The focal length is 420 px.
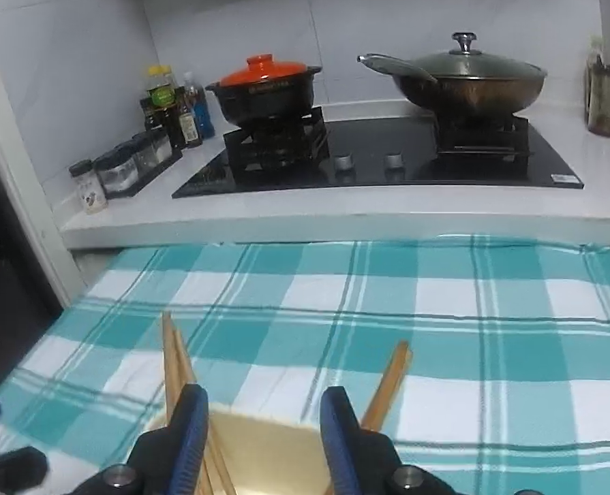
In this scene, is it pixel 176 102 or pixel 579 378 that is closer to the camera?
pixel 579 378

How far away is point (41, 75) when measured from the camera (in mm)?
700

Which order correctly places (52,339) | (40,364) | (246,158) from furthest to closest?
(246,158), (52,339), (40,364)

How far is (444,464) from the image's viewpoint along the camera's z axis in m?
0.307

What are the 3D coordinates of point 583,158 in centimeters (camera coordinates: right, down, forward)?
(54.8, -18.4, 67.8)

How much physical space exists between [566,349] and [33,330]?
112.6 centimetres

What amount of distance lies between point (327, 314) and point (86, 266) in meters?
0.594

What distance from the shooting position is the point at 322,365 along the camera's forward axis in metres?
0.431

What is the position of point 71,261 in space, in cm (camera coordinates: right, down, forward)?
(-50.0, 2.3, 80.4)

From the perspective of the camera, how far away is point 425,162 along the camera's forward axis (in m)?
0.725

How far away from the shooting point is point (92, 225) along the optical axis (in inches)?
29.63

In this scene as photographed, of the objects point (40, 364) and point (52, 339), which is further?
point (52, 339)

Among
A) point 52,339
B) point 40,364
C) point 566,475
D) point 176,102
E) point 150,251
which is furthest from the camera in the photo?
point 176,102

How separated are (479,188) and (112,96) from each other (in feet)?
2.818

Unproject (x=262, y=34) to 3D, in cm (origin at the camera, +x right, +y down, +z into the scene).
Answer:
(-10.0, -57.9, 102.6)

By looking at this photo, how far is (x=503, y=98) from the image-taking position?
2.099 feet

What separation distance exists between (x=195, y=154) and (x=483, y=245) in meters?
0.750

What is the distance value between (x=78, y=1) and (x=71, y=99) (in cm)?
27.1

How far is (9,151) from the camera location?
63.5cm

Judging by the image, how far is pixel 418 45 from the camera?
3.132 feet

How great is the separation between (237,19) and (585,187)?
3.044 ft

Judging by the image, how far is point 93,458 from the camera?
35.0cm

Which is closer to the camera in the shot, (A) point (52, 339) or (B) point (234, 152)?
(A) point (52, 339)
